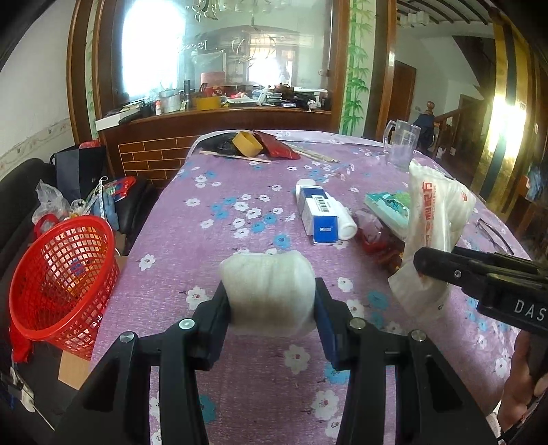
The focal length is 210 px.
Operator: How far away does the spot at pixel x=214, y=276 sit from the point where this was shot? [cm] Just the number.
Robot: 21.8
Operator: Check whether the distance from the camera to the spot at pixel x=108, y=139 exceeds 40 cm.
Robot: yes
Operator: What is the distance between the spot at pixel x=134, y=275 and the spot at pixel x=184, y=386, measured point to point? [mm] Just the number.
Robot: 206
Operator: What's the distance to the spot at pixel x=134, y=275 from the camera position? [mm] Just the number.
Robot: 201
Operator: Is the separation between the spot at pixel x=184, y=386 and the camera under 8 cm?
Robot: yes
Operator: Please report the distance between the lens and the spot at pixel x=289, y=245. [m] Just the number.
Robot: 0.262
